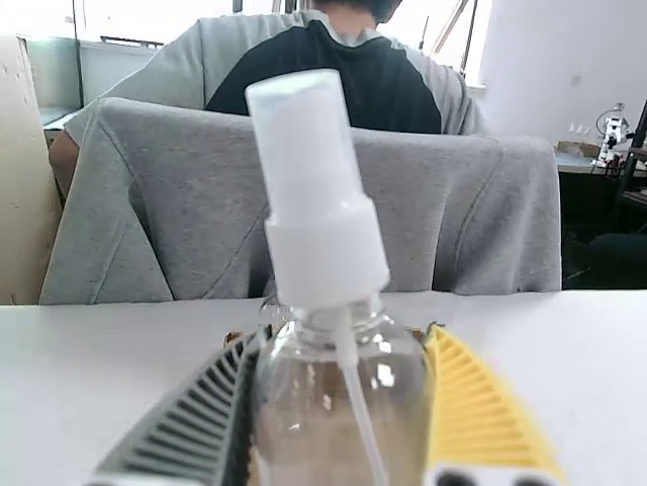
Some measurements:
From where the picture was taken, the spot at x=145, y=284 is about 43 cm away.
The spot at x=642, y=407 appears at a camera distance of 35 cm.
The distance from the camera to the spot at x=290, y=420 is 9 cm.
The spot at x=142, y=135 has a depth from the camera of 41 cm.
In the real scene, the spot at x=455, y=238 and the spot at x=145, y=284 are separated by 32 cm, point to point.
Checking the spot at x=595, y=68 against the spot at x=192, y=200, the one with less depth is the spot at x=192, y=200.
